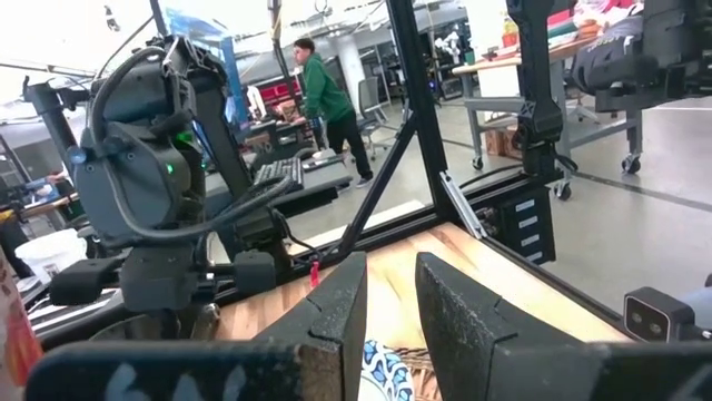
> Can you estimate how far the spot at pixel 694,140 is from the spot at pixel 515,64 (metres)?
1.76 metres.
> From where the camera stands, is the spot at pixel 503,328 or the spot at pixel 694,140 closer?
The spot at pixel 503,328.
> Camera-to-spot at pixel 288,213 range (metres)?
1.09 metres.
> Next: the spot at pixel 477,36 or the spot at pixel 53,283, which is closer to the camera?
The spot at pixel 53,283.
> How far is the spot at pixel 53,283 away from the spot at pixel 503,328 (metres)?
0.38 metres.
